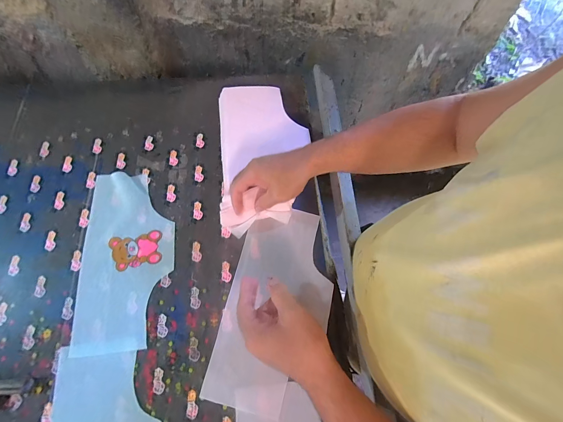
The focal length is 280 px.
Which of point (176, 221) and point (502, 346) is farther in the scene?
point (176, 221)

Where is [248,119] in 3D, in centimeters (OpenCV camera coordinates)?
(-6.6, -18.6, 55.9)

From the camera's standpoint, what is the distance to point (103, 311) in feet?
1.457

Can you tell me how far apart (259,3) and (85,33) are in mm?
560

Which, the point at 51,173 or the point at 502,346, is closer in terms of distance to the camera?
the point at 502,346

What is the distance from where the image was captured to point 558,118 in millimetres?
204

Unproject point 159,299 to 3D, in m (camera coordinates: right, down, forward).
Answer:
(-0.200, 0.145, 0.452)

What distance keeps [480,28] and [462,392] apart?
109.5cm

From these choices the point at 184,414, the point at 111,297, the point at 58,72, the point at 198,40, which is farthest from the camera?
the point at 58,72

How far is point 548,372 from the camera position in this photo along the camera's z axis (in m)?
0.179

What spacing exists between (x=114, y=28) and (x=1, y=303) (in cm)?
81.8

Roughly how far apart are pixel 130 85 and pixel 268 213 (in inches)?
17.55

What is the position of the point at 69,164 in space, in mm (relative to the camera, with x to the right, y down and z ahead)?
(-415, -92, 541)

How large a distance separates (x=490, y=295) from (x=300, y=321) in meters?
0.187

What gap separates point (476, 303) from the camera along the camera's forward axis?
0.232m

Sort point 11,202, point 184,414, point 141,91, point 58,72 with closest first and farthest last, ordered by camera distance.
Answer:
point 184,414, point 11,202, point 141,91, point 58,72

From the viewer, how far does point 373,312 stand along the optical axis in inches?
13.50

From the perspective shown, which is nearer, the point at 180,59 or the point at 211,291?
the point at 211,291

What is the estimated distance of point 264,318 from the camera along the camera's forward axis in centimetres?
38.5

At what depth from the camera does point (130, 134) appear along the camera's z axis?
22.27 inches

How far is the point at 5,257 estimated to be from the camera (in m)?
0.475

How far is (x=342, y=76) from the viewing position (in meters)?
1.064

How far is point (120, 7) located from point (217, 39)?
281mm
